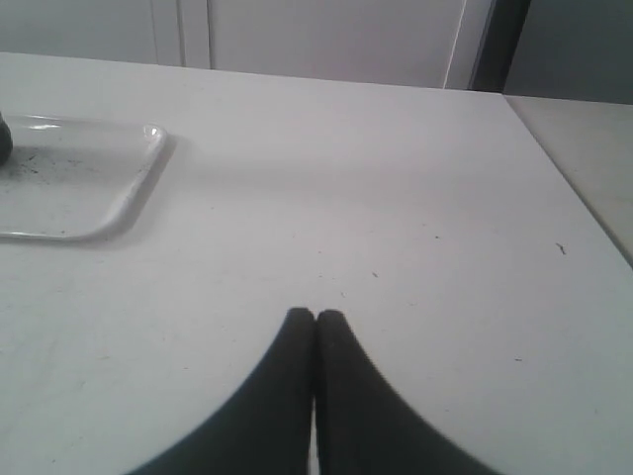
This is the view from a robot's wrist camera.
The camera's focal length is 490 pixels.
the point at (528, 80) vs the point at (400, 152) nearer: point at (400, 152)
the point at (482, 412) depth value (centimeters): 28.3
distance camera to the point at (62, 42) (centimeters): 116.7
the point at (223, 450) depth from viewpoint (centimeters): 6.2
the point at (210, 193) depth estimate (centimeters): 44.5
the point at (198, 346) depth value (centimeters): 30.5
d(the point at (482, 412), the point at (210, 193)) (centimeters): 28.4
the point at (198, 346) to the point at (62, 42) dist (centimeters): 112.4
